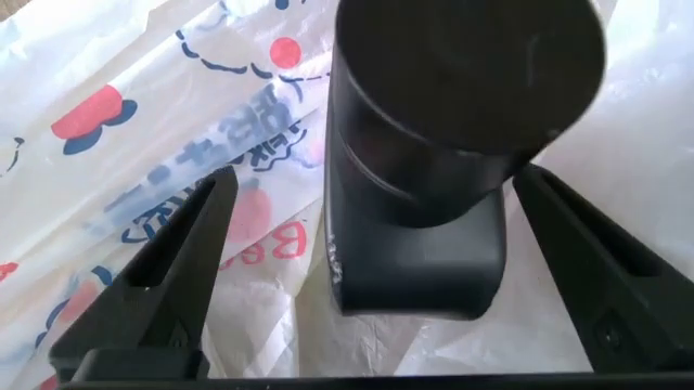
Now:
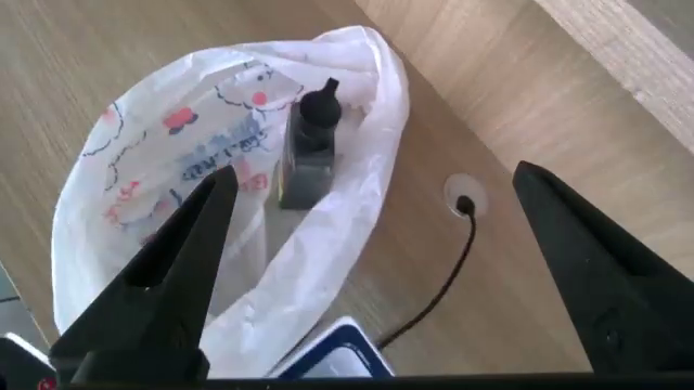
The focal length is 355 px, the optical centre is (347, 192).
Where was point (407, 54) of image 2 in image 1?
out of view
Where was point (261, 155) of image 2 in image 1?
[295, 177]
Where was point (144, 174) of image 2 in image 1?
[28, 247]
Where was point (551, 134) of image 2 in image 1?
out of view
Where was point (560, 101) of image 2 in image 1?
out of view
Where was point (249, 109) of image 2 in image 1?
[266, 79]
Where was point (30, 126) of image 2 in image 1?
out of view
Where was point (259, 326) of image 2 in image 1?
out of view
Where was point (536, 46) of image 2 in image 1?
out of view
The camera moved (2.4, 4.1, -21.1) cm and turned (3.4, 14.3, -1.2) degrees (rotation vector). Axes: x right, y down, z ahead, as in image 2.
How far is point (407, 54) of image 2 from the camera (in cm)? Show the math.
In image 1: out of view, so can't triangulate
Estimated depth ≈ 46.2 cm
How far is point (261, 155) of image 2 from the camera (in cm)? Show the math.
In image 1: (295, 177)
Lens distortion: small
Without the rotation = (295, 177) rotated by (-3.4, -14.3, 1.2) degrees = (199, 196)
Disparity in x = 199 - 261 = -62 px
Pixels from centre = 199 - 347 = -148 px
Depth = (focal length * move right - pixels from centre * move ahead) / disparity = (355 * 2.4 - (-148) * (-21.1)) / (-62) = (852 - 3122.8) / (-62) = -2270.8 / (-62) = 36.6 cm
